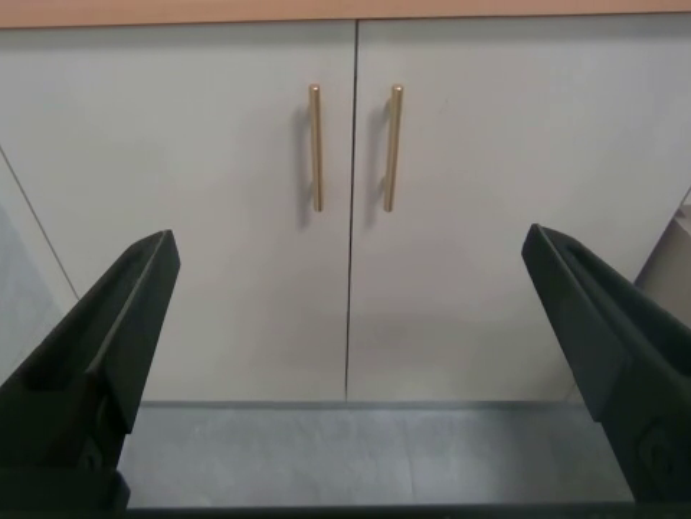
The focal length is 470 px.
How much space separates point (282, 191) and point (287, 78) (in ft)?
0.426

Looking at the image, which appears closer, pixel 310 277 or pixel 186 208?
pixel 186 208

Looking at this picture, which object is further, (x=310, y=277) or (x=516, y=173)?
(x=310, y=277)

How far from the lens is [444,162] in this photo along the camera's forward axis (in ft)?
1.693

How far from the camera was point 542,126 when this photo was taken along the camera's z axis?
1.614 ft

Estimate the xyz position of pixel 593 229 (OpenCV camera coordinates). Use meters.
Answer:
(0.309, -0.037, 0.601)

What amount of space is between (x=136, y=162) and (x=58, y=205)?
0.405 ft

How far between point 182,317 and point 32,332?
197mm

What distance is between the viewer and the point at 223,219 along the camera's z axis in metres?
0.554

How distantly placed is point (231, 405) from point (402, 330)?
17.51 inches

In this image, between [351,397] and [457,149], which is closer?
[457,149]

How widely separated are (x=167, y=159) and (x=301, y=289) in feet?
0.816

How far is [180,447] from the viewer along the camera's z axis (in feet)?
2.908

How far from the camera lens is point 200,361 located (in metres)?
0.754

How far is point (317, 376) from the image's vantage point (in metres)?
0.806

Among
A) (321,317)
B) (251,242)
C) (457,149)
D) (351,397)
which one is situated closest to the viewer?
(457,149)

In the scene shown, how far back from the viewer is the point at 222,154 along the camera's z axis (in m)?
0.494

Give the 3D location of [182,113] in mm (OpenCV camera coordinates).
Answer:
(-165, -147, 459)

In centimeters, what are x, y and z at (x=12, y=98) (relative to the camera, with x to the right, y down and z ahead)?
(-33.2, -16.0, 44.1)

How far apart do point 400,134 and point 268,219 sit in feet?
0.604

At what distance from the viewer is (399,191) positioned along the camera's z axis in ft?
1.768

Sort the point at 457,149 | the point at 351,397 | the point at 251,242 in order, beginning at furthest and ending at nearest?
the point at 351,397
the point at 251,242
the point at 457,149

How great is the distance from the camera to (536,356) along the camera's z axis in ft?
2.587
